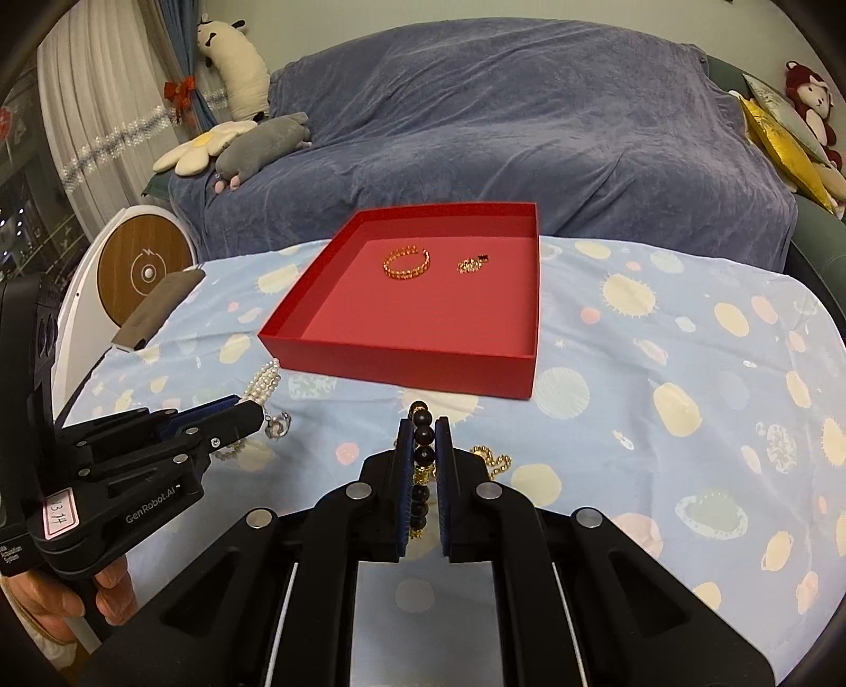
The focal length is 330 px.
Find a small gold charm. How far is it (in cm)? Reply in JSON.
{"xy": [474, 263], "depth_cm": 36.1}
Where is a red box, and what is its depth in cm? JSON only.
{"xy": [444, 330], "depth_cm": 30.2}
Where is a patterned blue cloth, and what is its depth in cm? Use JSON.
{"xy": [686, 409], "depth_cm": 18.9}
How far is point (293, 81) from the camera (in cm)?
110.5
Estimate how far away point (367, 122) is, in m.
1.04
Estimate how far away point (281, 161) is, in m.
1.01
